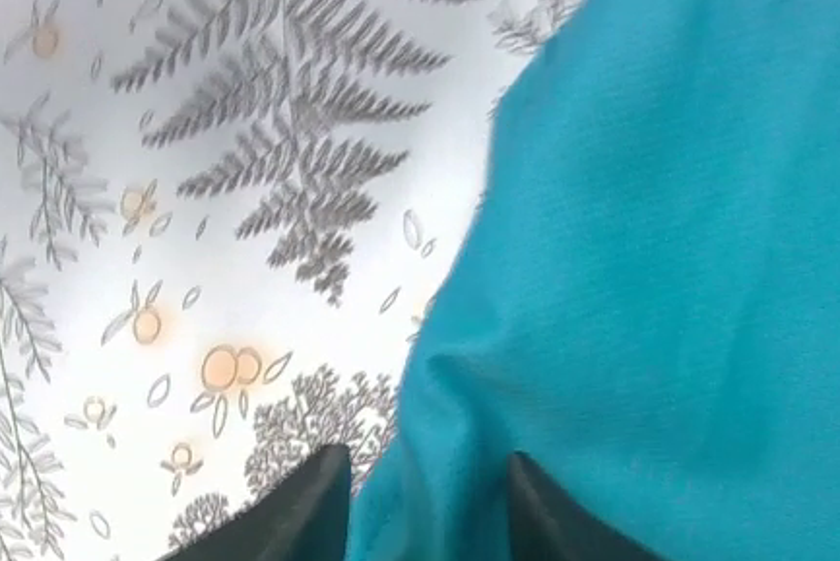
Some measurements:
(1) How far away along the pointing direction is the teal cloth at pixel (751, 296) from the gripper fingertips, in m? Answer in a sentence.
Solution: For the fingertips to be even with the teal cloth at pixel (751, 296), the arm must advance 0.018 metres.
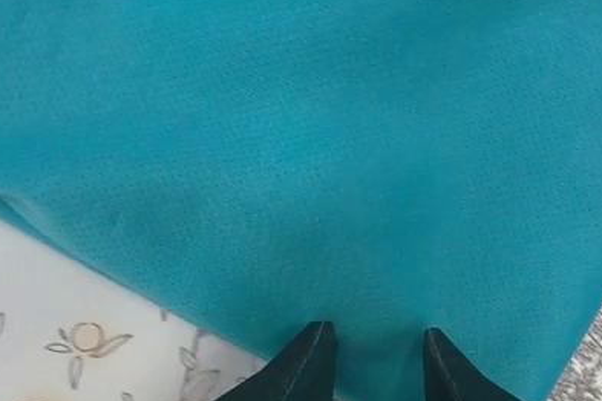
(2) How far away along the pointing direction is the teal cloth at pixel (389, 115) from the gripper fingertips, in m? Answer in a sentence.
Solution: For the fingertips to be even with the teal cloth at pixel (389, 115), the arm must advance 0.042 metres.
